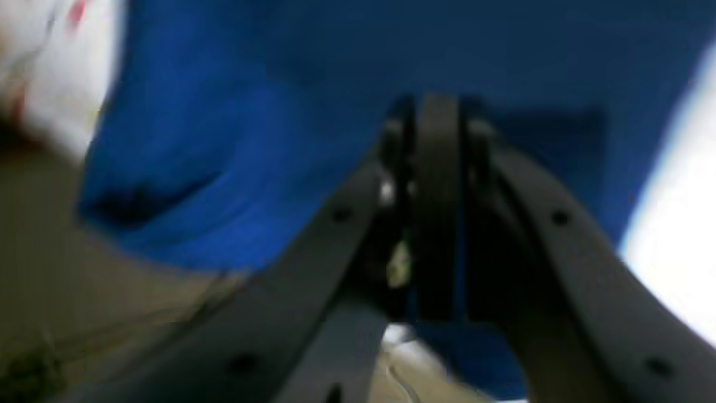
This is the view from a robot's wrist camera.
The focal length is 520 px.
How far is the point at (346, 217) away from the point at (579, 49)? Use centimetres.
12.7 centimetres
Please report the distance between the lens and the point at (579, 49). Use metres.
0.170 metres
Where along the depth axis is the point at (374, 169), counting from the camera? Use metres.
0.098 metres
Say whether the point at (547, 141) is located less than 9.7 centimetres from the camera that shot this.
Nope
